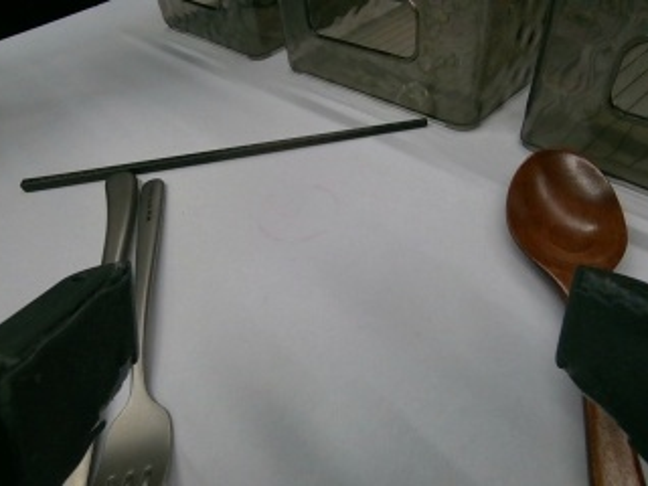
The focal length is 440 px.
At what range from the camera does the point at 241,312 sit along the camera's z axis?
0.571ft

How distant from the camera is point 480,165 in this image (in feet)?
0.711

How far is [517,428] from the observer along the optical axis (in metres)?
0.132

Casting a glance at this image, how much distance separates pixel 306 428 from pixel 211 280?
0.254 ft

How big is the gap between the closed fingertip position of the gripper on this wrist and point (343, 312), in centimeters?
5.9

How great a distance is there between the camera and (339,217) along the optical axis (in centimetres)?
20.5

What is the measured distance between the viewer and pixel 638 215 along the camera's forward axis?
0.184 m

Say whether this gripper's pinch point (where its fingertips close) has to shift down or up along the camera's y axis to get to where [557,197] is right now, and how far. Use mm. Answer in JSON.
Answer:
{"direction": "up", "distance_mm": 24}

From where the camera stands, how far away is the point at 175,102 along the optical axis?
30.8 centimetres

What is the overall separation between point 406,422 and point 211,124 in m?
0.216

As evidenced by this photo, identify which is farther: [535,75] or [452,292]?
[535,75]

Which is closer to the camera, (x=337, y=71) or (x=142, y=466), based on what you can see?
(x=142, y=466)

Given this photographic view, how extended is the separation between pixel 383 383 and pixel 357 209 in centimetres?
8.6

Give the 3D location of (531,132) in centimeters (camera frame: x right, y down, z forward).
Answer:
(9.9, -5.3, 21.6)

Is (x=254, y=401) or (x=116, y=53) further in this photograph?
(x=116, y=53)

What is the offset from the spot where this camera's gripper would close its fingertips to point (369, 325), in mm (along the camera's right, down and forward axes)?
(14, 24, 50)

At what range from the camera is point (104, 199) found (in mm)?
239

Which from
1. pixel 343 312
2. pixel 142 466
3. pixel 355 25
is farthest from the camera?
pixel 355 25

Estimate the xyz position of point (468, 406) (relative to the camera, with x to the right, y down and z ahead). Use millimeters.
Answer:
(45, 51, 139)

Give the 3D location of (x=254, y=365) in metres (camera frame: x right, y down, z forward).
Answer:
(-0.025, 0.044, 0.157)

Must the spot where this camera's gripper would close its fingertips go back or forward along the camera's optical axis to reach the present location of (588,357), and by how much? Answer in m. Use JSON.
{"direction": "back", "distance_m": 0.031}

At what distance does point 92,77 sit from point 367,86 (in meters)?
0.243

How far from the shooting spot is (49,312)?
6.5 cm

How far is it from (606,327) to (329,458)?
3.47 inches

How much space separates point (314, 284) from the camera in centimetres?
18.0

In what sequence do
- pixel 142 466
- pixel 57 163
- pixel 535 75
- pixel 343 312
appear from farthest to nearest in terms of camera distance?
pixel 57 163
pixel 535 75
pixel 343 312
pixel 142 466

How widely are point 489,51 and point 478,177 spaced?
60 millimetres
